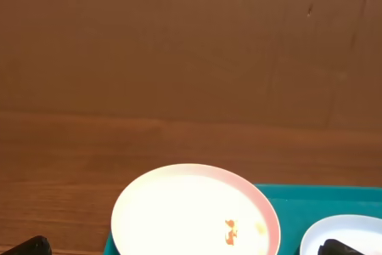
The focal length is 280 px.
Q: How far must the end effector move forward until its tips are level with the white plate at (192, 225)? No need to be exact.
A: 0.19 m.
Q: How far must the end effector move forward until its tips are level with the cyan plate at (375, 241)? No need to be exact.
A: 0.17 m.
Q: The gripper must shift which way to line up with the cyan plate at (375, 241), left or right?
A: Right.
